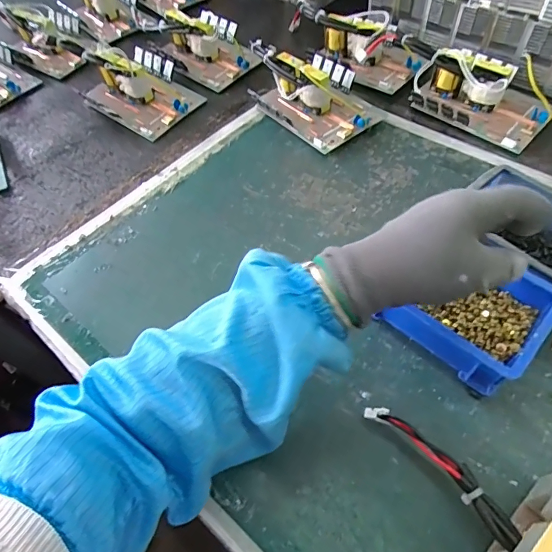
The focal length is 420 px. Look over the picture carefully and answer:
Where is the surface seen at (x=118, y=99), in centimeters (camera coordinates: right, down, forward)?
(-24.5, -27.3, 64.4)

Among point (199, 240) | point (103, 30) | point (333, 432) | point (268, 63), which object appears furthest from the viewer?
point (103, 30)

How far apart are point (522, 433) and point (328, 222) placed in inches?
10.72

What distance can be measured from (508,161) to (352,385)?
352 mm

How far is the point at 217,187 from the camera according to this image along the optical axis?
20.44 inches

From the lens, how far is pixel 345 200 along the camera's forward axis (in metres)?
0.492

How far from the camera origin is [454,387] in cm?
35.8

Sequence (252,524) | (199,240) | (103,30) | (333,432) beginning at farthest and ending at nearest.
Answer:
(103,30) > (199,240) > (333,432) > (252,524)

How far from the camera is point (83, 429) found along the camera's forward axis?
232 mm

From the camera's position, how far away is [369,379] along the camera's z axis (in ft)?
1.202

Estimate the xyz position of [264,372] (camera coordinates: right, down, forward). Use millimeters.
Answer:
(-7, 61, 261)

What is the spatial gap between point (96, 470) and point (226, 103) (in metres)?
0.546

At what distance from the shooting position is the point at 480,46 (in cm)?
59.5

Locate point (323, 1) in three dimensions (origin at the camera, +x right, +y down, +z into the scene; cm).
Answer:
(8.8, -51.1, 77.4)

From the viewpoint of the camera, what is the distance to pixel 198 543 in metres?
1.052

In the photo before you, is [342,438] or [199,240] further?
[199,240]

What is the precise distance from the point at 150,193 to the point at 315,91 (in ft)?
0.833

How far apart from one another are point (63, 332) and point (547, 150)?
1.951 ft

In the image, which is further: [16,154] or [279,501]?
[16,154]

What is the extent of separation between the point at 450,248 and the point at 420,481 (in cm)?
18.4

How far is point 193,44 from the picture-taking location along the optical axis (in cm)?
68.2

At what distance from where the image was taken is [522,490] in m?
0.312

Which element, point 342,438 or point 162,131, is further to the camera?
point 162,131
